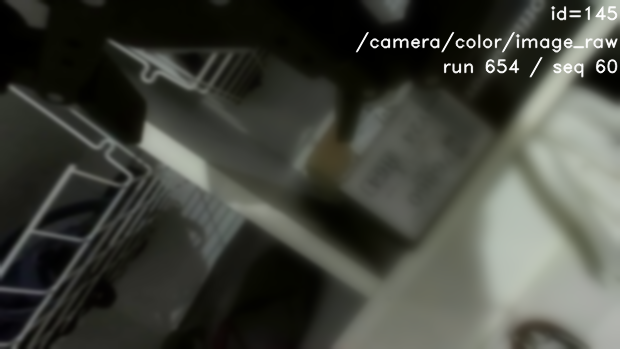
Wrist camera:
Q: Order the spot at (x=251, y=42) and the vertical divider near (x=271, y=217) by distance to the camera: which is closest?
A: spot at (x=251, y=42)
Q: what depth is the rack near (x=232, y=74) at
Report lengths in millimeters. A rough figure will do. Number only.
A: 346
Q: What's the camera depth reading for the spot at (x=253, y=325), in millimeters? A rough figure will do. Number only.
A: 334
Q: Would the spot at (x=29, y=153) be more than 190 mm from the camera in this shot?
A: Yes.
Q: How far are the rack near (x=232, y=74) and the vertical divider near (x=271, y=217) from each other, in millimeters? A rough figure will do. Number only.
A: 159
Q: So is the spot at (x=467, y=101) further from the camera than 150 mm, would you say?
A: Yes.
